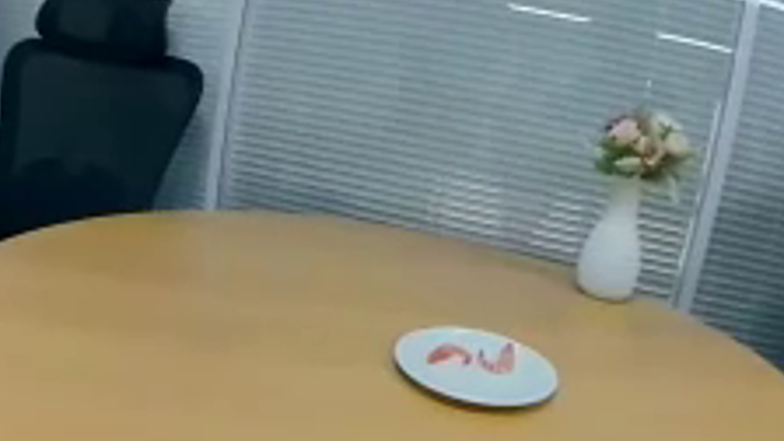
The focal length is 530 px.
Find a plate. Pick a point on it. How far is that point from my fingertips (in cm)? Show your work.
Where the fingertips would meet: pixel (499, 437), depth ≈ 11.0 cm
Plate: pixel (467, 365), depth ≈ 47.4 cm
Ahead = object depth - fingertip depth = 47.4 - 11.0 = 36.4 cm
Right of the fingertips ≈ -0.4 cm
Down from the fingertips ≈ 10.4 cm
Straight-line distance = √(ahead² + right² + down²) = √(36.4² + (-0.4)² + 10.4²) = 37.9 cm
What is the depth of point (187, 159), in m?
1.148
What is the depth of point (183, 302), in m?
0.491
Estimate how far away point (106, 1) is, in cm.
102.4
